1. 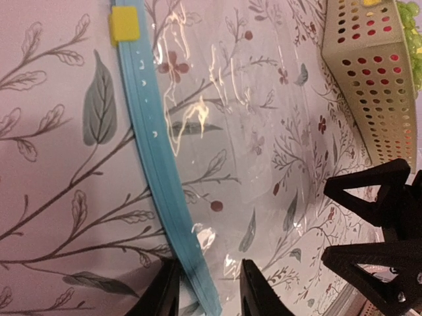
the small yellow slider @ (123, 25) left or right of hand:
Left.
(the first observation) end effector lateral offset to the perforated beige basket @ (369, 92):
16.2 cm right.
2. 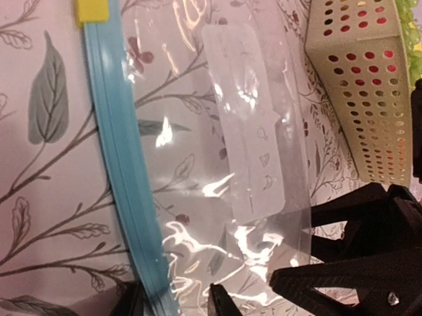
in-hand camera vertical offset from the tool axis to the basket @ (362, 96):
5.9 cm up.
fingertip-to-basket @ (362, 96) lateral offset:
16.5 cm right.
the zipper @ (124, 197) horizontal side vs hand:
Left.
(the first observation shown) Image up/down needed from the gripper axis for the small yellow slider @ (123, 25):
Up.
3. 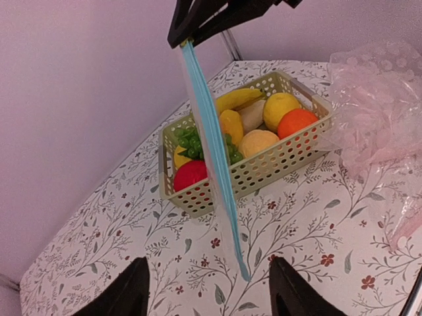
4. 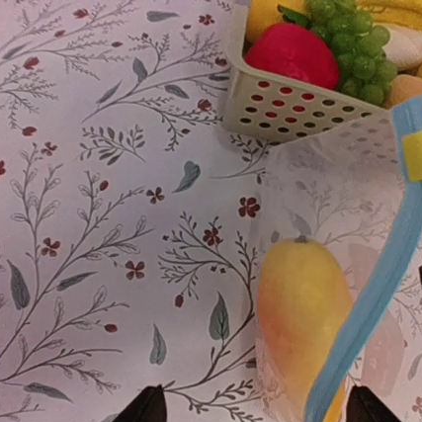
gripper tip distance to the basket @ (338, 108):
18.4 cm.
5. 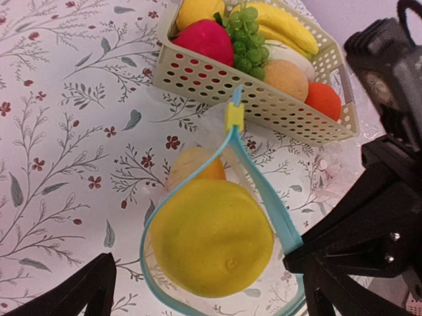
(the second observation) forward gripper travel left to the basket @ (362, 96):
13.2 cm.
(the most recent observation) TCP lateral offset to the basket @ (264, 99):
5.9 cm right.
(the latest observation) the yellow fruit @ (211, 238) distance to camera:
10.7 cm.
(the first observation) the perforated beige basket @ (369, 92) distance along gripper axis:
13.0 cm.
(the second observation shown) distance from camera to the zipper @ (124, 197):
8.9 cm.
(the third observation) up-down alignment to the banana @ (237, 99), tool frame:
0.9 cm up.
